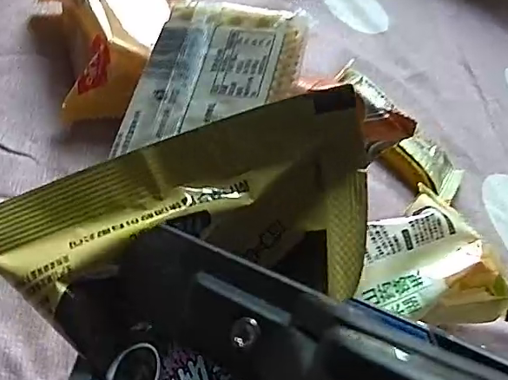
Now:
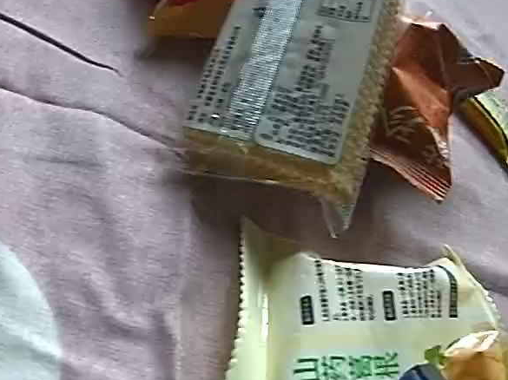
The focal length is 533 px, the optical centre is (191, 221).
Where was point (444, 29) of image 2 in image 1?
[349, 87]
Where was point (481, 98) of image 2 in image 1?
[403, 144]
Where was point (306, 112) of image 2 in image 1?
hidden
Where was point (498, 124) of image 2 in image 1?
[422, 166]
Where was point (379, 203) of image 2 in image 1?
hidden
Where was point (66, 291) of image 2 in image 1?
out of view
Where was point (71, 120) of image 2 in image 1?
out of view
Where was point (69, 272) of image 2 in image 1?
out of view
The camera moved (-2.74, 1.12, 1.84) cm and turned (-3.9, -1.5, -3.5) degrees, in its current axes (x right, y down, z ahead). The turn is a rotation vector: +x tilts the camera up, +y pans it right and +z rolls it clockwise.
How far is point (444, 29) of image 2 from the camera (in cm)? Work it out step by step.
Match in image 1: (349, 87)
Lens distortion: too large to triangulate
Estimated depth ~ 18.3 cm
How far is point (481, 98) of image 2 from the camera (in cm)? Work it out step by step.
Match in image 1: (403, 144)
Lens distortion: too large to triangulate
Estimated depth ~ 24.4 cm
